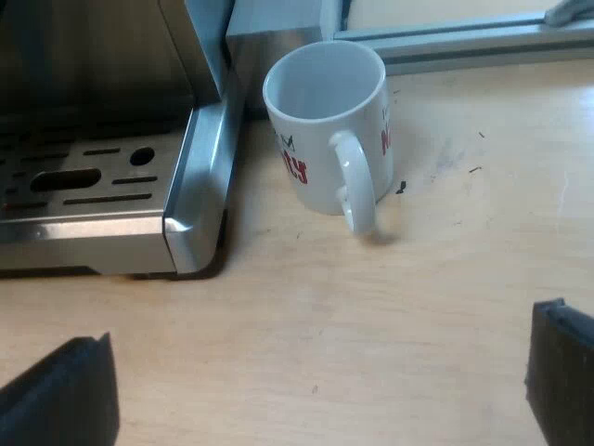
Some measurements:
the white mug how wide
about 77 mm
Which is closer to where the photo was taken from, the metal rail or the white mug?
the white mug
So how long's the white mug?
about 122 mm
